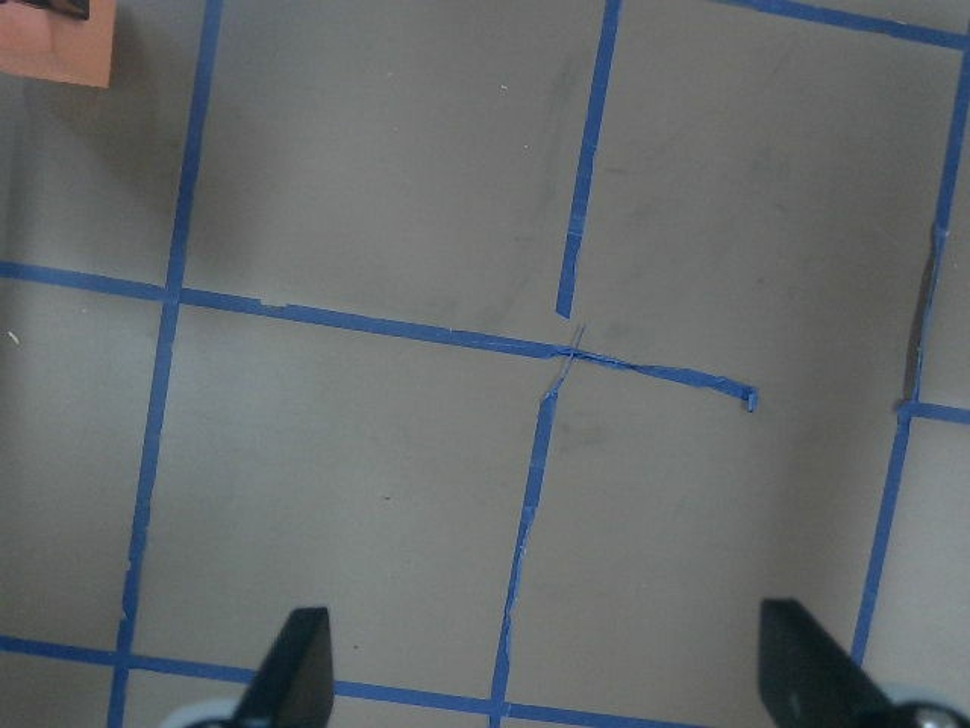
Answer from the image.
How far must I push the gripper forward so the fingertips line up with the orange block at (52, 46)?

9 inches

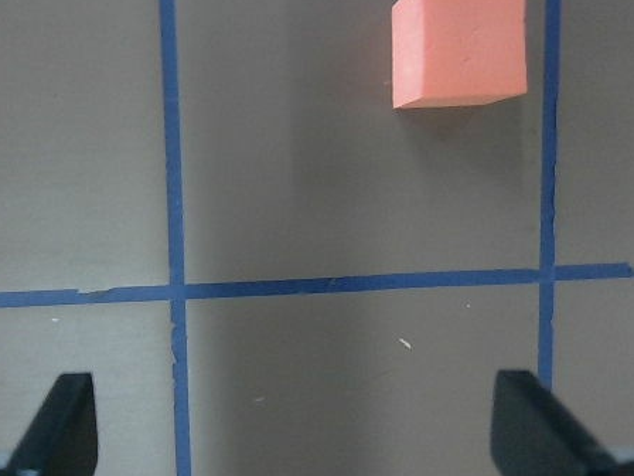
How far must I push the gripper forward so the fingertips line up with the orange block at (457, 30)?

9 inches

